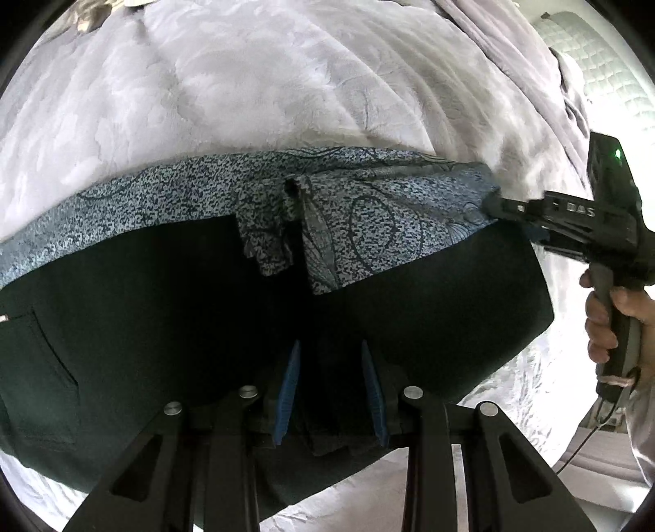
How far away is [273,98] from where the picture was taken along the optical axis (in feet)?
0.447

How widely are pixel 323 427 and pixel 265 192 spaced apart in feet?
0.419

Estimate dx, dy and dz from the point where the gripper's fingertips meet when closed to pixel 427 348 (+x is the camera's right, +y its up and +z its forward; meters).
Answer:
(0.057, -0.006, 0.006)

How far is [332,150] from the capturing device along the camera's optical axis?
0.141 metres

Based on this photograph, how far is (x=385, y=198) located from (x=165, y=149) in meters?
0.140

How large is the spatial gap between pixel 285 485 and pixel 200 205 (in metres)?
0.166

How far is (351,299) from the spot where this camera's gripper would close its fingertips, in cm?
2.7

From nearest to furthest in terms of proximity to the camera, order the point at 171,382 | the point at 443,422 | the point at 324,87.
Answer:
the point at 443,422 → the point at 171,382 → the point at 324,87

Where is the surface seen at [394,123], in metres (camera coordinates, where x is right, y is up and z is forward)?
(0.048, 0.120, 0.162)

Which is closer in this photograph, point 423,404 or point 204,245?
point 423,404

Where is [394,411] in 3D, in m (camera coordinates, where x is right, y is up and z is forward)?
(0.020, -0.042, 0.071)

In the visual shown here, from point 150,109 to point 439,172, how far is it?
0.213 m

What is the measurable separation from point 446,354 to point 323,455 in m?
0.095

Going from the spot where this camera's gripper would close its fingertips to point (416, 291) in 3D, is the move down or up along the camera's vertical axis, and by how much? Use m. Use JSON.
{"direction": "up", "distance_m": 0.028}

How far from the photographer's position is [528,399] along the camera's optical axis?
174 millimetres

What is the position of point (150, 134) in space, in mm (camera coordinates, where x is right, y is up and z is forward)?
(-118, 95, 112)

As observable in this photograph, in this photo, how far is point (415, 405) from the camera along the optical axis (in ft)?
0.229

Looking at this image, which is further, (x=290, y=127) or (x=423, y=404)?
(x=290, y=127)

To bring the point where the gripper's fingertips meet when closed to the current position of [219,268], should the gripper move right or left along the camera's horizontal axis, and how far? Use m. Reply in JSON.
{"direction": "left", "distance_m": 0.055}

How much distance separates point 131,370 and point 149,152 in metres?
0.128

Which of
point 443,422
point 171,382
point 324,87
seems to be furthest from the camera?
point 324,87

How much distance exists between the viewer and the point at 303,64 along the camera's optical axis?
145 millimetres

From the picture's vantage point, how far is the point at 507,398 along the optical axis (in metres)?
0.167

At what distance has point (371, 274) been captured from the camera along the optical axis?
0.137m

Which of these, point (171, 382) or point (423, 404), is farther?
point (171, 382)

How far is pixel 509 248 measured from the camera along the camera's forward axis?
0.572ft

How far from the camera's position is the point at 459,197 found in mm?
159
